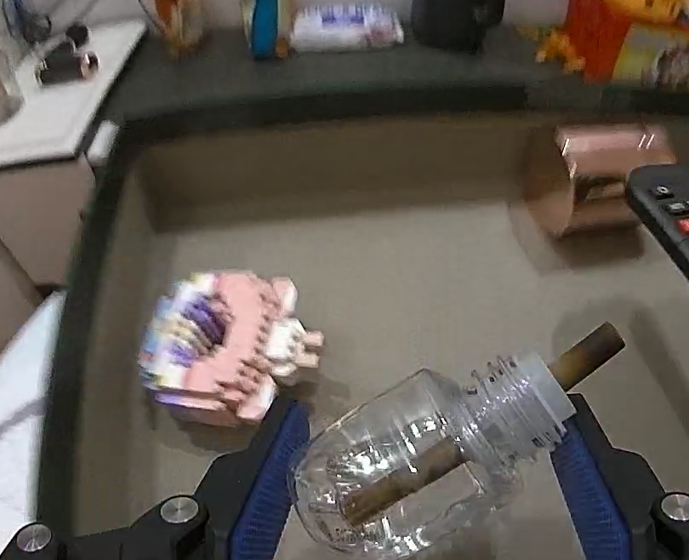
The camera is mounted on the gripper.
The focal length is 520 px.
how far away is the brown stick located at (585, 353) from the camera in this shot -> About 4 inches.
depth from camera for the point at (399, 461) -> About 4 inches.
For my depth test, please say which of the pink toy located at (229, 346) and the grey tray located at (436, 256) is the farther object. -> The grey tray.
Taking depth into account, what's the distance between the pink toy located at (229, 346) and the copper-coloured cylinder located at (595, 187)? -> About 6 inches.
